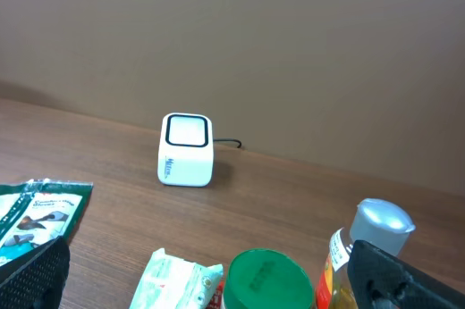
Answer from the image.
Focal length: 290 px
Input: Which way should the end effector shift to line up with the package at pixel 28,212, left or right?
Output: Confirmed: left.
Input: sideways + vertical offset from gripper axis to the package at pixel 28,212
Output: The gripper should go 22.7 cm left and 15.1 cm down.
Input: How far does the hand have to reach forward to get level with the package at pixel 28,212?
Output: Close to 21.9 cm.
